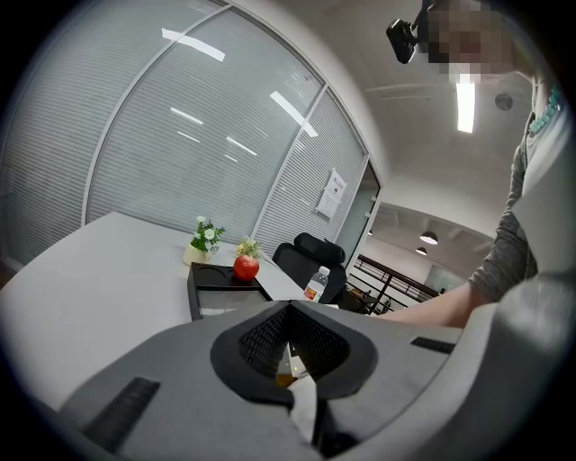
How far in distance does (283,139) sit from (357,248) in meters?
2.181

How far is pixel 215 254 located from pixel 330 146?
54.16 inches

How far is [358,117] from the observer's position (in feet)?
4.147

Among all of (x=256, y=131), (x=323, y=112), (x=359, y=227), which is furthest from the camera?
(x=359, y=227)

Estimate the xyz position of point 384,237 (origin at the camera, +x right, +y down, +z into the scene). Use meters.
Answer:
(3.337, 0.196, 4.178)

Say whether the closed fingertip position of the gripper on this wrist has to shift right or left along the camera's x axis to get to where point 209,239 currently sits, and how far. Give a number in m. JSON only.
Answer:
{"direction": "left", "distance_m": 0.296}

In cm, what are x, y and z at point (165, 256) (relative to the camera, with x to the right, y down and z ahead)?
(-48.2, 9.5, 41.4)

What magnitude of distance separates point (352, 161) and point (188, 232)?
1821 mm

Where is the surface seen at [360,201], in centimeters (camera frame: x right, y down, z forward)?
(136.5, -58.6, 239.9)

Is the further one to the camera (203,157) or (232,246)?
(232,246)

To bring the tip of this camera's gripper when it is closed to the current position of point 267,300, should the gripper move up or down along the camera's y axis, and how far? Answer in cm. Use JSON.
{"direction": "down", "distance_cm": 14.8}

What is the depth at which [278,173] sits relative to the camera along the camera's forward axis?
37.94 inches

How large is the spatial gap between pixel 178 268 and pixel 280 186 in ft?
2.825

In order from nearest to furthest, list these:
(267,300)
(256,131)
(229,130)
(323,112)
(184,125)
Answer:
(267,300)
(184,125)
(229,130)
(256,131)
(323,112)

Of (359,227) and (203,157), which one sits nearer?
(203,157)

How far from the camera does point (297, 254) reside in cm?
98.6

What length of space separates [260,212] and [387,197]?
96.33 inches

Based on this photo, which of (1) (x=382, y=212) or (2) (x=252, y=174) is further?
(1) (x=382, y=212)

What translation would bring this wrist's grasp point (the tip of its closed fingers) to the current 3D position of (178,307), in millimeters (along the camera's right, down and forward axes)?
(-293, 142, 155)

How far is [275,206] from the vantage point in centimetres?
106.8

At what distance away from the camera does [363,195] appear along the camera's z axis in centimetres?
238.2

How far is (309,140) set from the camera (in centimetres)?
103.1

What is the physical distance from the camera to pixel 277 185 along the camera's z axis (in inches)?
39.84

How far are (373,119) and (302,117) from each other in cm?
144.6

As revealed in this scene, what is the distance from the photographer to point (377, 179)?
6.671 feet

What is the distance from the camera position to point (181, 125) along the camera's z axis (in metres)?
0.512

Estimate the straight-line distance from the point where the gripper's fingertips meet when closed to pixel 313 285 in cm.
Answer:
43.9
